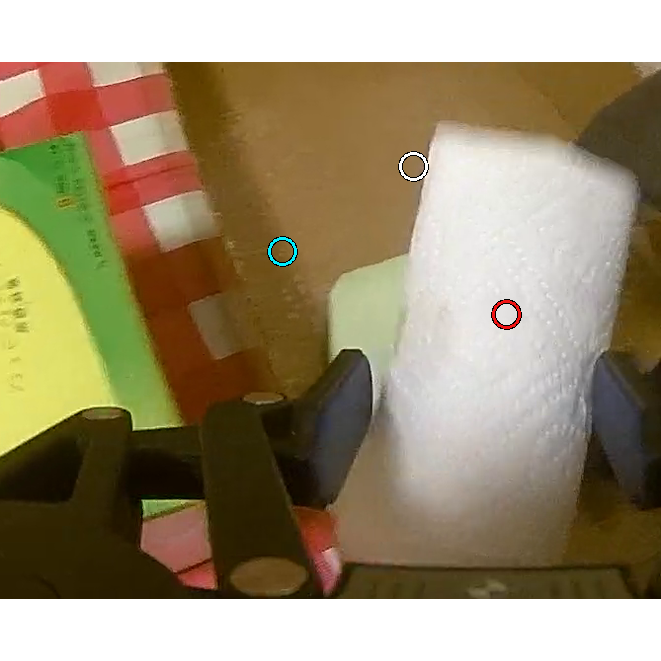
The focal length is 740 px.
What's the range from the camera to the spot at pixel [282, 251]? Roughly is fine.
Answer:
31 centimetres.
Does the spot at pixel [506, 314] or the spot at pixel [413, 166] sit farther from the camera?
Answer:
The spot at pixel [413, 166].
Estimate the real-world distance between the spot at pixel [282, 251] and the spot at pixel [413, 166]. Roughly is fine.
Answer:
8 centimetres.
